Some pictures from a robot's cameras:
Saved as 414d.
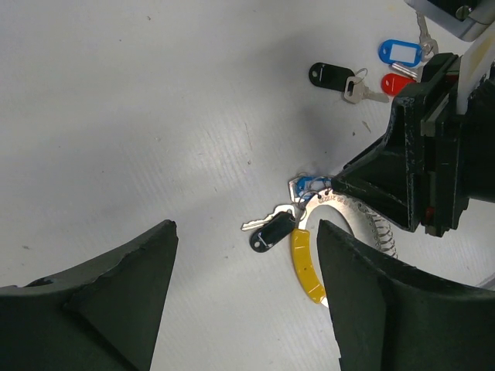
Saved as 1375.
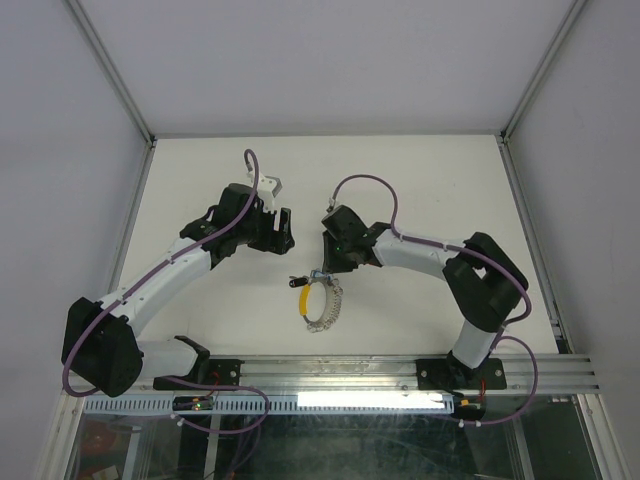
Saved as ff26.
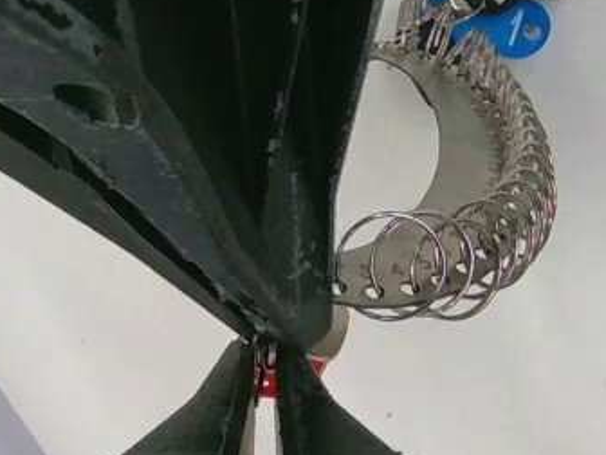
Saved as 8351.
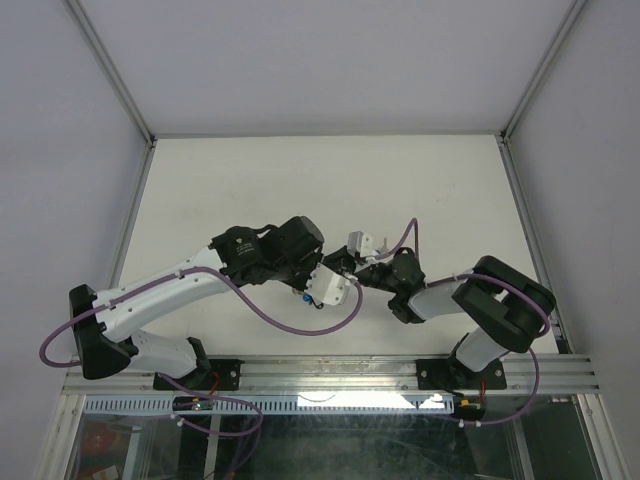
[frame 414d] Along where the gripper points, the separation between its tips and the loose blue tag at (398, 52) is 22 centimetres.
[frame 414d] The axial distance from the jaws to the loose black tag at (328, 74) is 18 centimetres.
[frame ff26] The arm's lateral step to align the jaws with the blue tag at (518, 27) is 9 centimetres right.
